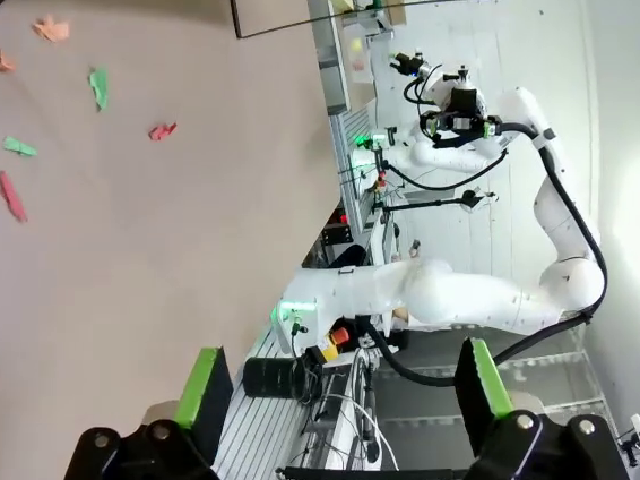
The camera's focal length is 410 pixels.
Operator: How far back from the lens is the surface at column 262, row 396?
Robot: Roughly 0.74 metres
Operator: Along the viewing direction, how far away is the surface at column 500, row 70?
Robot: Roughly 3.03 metres
Operator: Where along the depth axis is the surface at column 242, row 302, counting from the camera?
Robot: Roughly 0.47 metres
Operator: Which one is farther, camera-wise: the surface at column 525, row 126 or the surface at column 554, row 0?
Robot: The surface at column 554, row 0
Operator: What depth would a depth sensor at the camera report for the surface at column 400, row 462?
Robot: Roughly 2.46 metres
Operator: How much is the distance from the surface at column 525, row 126 to the surface at column 262, row 396?
Robot: Roughly 0.78 metres
